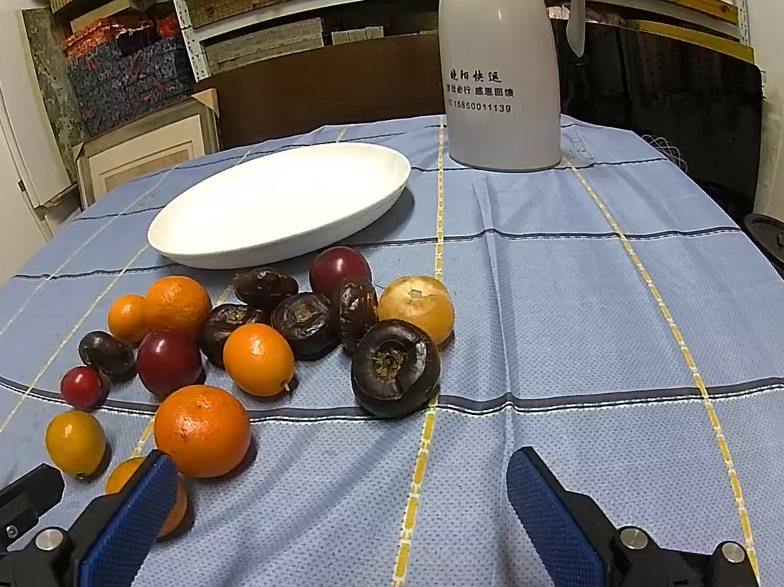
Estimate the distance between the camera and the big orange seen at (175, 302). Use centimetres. 24.0 centimetres
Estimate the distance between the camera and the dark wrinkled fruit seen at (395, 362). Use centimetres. 18.8 centimetres
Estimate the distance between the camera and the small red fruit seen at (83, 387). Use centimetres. 22.6 centimetres
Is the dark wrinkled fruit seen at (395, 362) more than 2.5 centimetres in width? Yes
